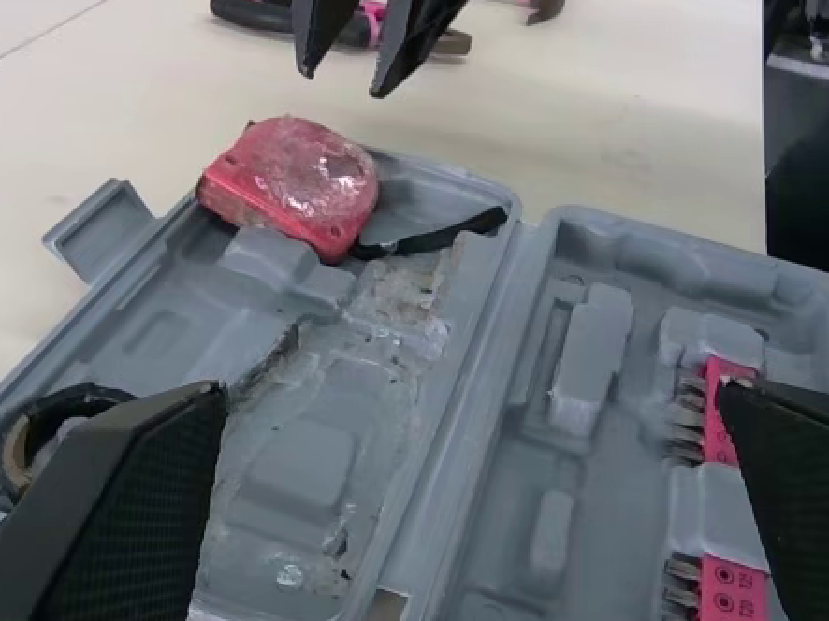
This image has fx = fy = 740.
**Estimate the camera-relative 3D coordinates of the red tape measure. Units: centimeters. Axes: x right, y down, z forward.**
(-4.9, -6.2, 27.7)

